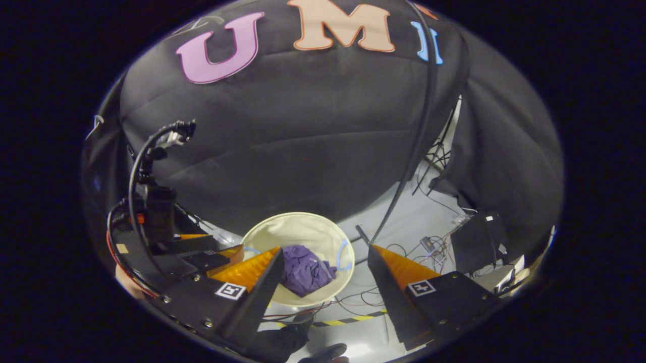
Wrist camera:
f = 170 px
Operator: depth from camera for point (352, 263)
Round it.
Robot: approximately 40 centimetres
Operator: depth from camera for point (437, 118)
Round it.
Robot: approximately 59 centimetres
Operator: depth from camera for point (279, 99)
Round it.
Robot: approximately 40 centimetres
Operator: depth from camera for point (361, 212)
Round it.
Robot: approximately 104 centimetres
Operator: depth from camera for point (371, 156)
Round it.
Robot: approximately 66 centimetres
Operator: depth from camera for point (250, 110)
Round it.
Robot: approximately 40 centimetres
